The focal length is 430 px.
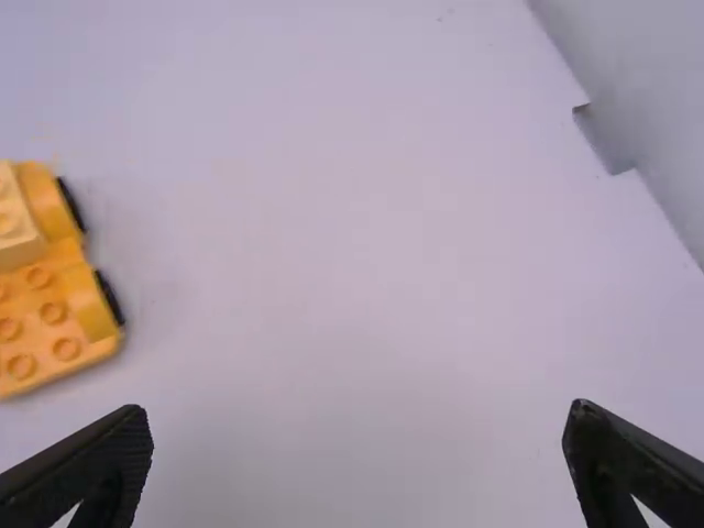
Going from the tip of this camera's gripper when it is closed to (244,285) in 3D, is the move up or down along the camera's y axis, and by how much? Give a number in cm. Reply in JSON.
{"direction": "up", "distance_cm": 2.6}

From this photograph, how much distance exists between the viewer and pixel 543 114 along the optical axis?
0.34 metres

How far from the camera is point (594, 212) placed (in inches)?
12.53

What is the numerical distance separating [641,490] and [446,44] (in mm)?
336

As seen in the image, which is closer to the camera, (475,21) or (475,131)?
(475,131)

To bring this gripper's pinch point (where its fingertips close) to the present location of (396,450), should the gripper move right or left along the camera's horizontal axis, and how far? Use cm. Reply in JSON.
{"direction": "right", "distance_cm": 2.1}

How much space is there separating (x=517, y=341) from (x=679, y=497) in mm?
204

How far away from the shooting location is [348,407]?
216 millimetres

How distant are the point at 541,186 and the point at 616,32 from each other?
0.535 ft

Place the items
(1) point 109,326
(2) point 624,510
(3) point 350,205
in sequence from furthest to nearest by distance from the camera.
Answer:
(3) point 350,205
(1) point 109,326
(2) point 624,510

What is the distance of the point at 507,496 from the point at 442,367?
0.241 ft

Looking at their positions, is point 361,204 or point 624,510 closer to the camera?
point 624,510

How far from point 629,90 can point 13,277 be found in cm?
43.8

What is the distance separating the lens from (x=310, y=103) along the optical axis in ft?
0.89

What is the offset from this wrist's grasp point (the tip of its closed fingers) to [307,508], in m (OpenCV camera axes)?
(-0.022, 0.074, 0.100)

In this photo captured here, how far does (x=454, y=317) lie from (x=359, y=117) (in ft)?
0.46

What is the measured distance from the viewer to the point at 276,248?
0.764 ft

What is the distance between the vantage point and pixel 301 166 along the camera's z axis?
0.26m

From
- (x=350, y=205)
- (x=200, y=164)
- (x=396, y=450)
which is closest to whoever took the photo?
(x=396, y=450)

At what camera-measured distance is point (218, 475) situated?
18.9 centimetres

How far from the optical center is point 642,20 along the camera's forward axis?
1.094 feet

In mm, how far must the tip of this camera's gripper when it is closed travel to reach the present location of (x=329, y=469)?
125

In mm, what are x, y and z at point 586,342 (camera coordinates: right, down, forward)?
(150, 47, 275)

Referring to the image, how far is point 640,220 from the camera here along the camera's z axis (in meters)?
0.33

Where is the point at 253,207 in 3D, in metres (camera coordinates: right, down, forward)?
(-0.055, -0.034, 0.237)

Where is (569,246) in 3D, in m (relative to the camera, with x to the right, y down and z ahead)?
(0.150, -0.015, 0.299)

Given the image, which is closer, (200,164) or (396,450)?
(396,450)
